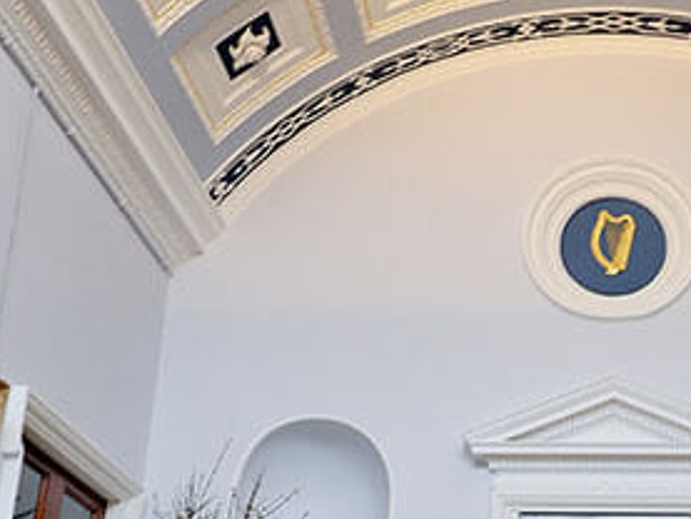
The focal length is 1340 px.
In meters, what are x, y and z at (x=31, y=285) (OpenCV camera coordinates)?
(-1.43, 0.13, 6.59)

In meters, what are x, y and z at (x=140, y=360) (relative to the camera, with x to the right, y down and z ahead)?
(-1.15, 0.59, 8.05)

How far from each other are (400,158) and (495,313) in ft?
4.11

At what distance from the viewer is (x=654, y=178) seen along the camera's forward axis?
836 cm

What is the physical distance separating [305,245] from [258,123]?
80 centimetres

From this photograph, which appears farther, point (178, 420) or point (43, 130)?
point (178, 420)

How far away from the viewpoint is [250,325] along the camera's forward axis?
8409 mm

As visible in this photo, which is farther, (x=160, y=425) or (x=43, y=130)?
(x=160, y=425)

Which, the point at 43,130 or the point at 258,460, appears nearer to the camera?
the point at 43,130

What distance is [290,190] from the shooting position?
8.74m

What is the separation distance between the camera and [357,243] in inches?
335

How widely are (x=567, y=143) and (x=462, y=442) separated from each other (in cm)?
211

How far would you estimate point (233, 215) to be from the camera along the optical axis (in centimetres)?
872

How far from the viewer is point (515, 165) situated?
857 cm

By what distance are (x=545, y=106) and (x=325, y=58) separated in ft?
4.71

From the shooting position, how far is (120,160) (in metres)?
7.57

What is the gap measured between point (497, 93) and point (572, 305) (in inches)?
62.4

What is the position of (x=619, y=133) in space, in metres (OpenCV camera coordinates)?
(1.77, -0.82, 8.54)

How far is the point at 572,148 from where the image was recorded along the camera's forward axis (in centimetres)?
855

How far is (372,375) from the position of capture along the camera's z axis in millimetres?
8122

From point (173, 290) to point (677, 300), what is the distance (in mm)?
3113
